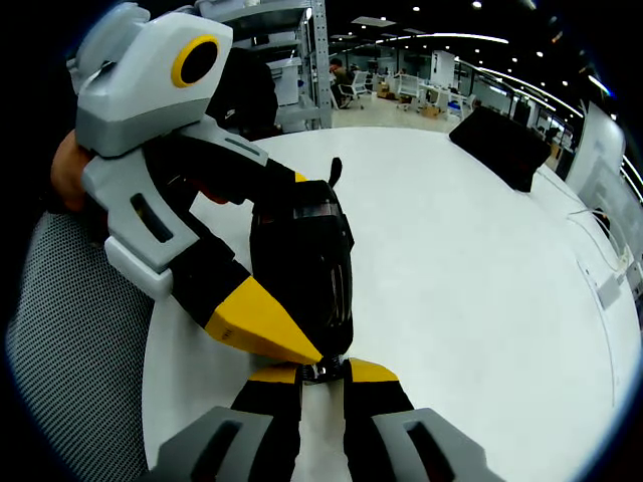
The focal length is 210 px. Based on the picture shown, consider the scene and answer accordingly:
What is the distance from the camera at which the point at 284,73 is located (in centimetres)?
71.2

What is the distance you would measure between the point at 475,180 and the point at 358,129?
0.28 meters

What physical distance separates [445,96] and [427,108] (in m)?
0.60

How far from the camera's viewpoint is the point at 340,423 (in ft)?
0.33

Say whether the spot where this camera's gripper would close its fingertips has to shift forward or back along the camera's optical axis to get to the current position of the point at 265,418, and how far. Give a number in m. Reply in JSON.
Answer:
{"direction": "back", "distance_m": 0.074}

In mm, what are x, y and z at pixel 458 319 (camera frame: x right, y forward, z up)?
(106, 137, -51)

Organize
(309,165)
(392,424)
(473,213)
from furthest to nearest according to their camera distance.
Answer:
(309,165)
(473,213)
(392,424)

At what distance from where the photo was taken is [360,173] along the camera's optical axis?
275 mm

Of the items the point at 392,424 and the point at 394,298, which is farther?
the point at 394,298

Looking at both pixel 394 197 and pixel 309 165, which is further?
pixel 309 165

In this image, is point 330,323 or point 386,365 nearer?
point 330,323

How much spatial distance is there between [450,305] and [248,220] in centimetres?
21.7

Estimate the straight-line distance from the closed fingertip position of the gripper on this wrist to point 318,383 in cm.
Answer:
2.2

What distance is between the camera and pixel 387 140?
36.8 cm

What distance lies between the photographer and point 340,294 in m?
0.10

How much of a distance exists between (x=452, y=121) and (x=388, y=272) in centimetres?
449.8

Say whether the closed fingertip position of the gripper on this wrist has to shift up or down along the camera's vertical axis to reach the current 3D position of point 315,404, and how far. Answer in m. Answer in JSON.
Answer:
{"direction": "down", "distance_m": 0.032}

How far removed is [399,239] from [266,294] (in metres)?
0.15

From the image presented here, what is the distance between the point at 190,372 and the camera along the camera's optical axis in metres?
0.12

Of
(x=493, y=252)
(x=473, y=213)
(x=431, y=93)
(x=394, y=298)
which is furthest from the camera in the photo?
(x=431, y=93)

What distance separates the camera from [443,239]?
0.19m

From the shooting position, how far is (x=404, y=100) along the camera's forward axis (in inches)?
125.80

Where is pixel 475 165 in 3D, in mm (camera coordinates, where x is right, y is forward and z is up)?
(305, 318, 180)

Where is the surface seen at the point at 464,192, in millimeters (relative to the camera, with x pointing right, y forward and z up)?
(204, 248, 90)

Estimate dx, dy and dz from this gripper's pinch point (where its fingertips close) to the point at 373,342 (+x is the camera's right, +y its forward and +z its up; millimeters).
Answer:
(30, 9, 2)

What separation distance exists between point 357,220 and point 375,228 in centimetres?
2.1

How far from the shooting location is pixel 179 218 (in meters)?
0.07
